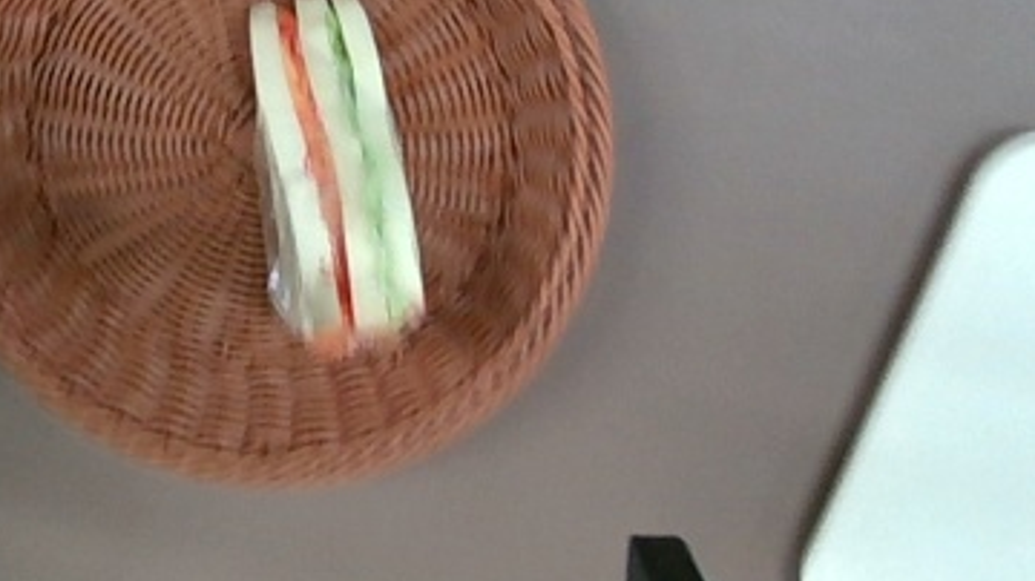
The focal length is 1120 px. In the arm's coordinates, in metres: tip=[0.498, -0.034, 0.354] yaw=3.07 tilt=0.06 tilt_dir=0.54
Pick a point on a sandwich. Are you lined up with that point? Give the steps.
Sandwich: pixel (334, 179)
Spot straight below the gripper: (389, 183)
Gap right in the image: about -0.021 m
Gap up in the image: about 0.003 m
Image right, in the arm's axes = (cos(yaw), sin(yaw)) = (cos(3.07), sin(3.07)) = (-0.997, 0.072)
Image up, in the arm's axes = (-sin(yaw), cos(yaw)) = (-0.072, -0.997)
Move = gap right * image right + gap up * image up = -0.021 * (-0.997, 0.072) + 0.003 * (-0.072, -0.997) = (0.021, -0.005) m
Target = tip + move = (0.498, -0.034) + (0.021, -0.005) = (0.519, -0.039) m
Distance to move = sqrt(0.021^2 + (-0.005)^2) = 0.022 m
Lined up (within 0.02 m)? 0.022 >= 0.02, so no
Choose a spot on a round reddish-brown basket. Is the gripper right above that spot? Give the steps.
Round reddish-brown basket: pixel (79, 84)
Spot straight below the gripper: (389, 183)
Gap right in the image: about -0.143 m
Gap up in the image: about 0.034 m
Image right, in the arm's axes = (cos(yaw), sin(yaw)) = (cos(3.07), sin(3.07)) = (-0.997, 0.072)
Image up, in the arm's axes = (-sin(yaw), cos(yaw)) = (-0.072, -0.997)
Move = gap right * image right + gap up * image up = -0.143 * (-0.997, 0.072) + 0.034 * (-0.072, -0.997) = (0.140, -0.044) m
Target = tip + move = (0.498, -0.034) + (0.140, -0.044) = (0.638, -0.078) m
Distance to move = sqrt(0.140^2 + (-0.044)^2) = 0.147 m
Lined up (within 0.02 m)? 0.147 >= 0.02, so no
